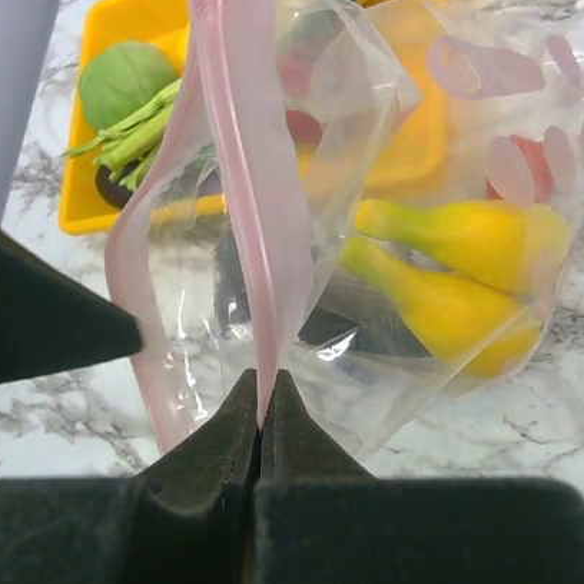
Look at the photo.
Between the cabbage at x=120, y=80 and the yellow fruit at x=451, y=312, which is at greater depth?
cabbage
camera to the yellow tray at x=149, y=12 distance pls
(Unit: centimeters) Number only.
56
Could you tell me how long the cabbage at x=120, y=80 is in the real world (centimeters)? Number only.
9
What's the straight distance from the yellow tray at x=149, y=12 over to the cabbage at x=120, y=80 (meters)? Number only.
0.12
